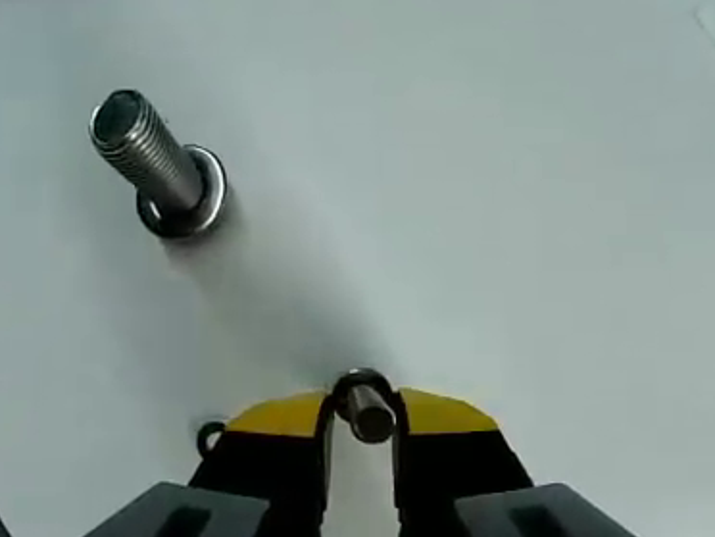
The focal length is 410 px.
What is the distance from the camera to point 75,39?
0.170m

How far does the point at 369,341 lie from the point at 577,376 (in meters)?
0.086

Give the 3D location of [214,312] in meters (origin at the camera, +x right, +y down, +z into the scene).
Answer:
(-0.053, 0.018, 0.144)

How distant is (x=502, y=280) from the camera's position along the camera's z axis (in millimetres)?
150

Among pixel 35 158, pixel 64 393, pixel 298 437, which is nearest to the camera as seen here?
pixel 298 437

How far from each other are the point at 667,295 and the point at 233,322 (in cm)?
19.3

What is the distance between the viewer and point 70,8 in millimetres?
176

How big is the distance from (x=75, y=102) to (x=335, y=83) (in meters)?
0.140

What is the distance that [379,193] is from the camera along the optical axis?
0.510 feet

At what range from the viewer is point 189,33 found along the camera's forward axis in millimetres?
170

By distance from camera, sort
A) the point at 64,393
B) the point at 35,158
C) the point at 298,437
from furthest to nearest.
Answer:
the point at 35,158, the point at 64,393, the point at 298,437

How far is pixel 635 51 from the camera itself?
18.1cm

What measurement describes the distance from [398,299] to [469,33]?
0.139m

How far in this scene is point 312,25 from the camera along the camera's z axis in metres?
0.173

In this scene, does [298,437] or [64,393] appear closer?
[298,437]

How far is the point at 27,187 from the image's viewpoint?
0.151 meters

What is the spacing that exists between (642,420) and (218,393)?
179mm

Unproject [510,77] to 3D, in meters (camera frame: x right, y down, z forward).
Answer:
(0.075, -0.090, 0.170)

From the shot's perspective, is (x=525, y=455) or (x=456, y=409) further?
(x=525, y=455)

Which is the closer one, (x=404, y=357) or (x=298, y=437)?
(x=298, y=437)

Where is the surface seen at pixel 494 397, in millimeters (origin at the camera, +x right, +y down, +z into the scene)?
(51, 50, 141)

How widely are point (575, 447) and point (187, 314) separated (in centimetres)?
16.3

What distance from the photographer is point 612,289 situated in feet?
0.493
